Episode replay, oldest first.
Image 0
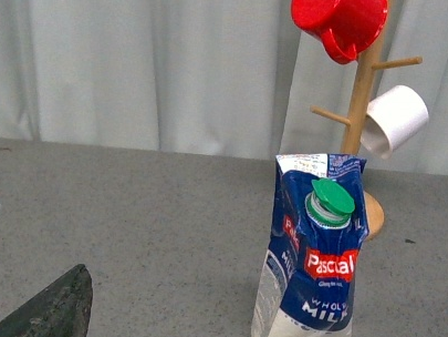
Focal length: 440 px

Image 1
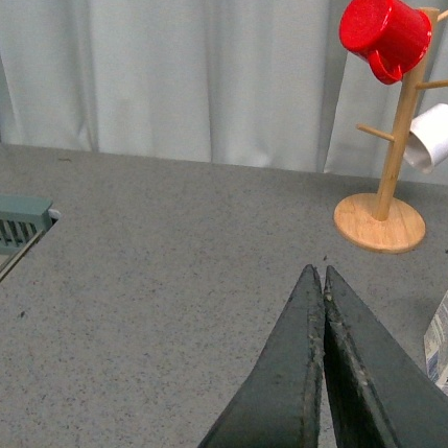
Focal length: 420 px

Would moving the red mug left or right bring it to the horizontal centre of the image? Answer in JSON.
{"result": "left"}

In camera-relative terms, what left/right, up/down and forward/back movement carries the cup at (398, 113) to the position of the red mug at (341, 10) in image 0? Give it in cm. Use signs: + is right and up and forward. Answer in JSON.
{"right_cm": -9.8, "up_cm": 7.0, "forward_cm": -12.1}

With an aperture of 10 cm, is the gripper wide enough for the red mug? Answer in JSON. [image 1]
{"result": true}

